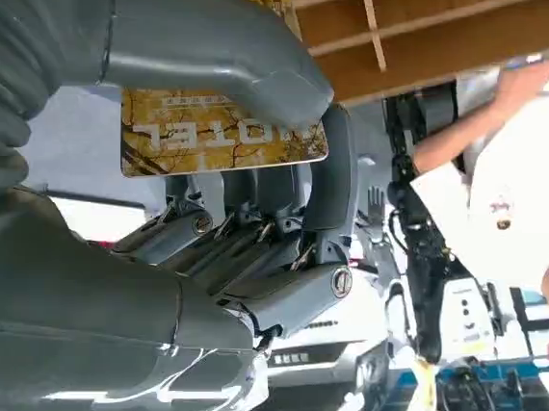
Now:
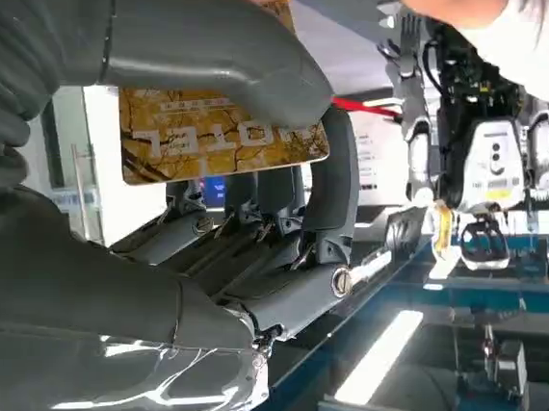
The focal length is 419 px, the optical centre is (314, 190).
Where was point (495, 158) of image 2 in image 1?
[465, 313]
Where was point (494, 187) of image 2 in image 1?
[469, 341]
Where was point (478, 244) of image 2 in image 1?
[462, 399]
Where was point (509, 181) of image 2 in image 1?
[481, 335]
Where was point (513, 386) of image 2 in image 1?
out of view
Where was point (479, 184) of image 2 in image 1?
[455, 339]
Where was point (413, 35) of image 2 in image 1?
[378, 205]
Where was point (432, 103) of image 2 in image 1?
[401, 263]
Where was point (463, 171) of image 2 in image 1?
[439, 327]
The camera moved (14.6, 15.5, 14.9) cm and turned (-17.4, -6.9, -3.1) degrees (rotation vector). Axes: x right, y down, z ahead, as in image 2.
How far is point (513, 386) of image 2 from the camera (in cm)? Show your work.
Same point in image 1: out of view, so can't triangulate
Depth by eye: about 175.9 cm
